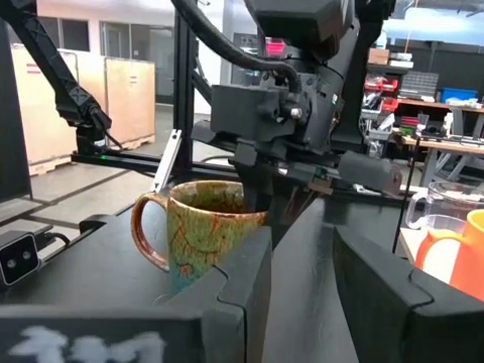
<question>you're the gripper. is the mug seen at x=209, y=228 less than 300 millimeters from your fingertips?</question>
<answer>Yes</answer>
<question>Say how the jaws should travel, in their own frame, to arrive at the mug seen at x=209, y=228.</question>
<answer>Left by 59 millimeters, down by 70 millimeters and forward by 132 millimeters</answer>
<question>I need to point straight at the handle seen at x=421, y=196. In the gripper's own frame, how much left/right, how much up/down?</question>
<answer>Right by 164 millimeters and down by 92 millimeters</answer>
